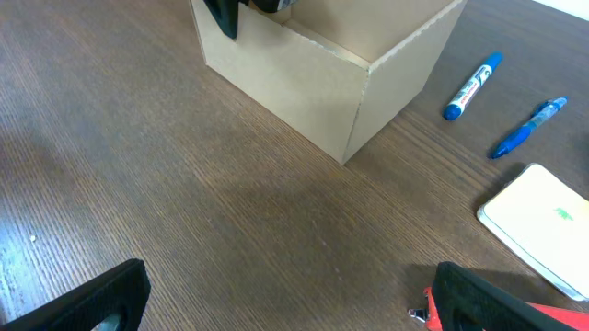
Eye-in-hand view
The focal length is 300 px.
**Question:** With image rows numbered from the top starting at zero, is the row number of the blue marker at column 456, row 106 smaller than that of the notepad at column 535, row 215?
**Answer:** yes

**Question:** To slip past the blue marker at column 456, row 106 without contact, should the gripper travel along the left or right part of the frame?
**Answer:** left

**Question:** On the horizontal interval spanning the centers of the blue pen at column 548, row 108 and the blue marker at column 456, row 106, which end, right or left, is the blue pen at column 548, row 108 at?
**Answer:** right

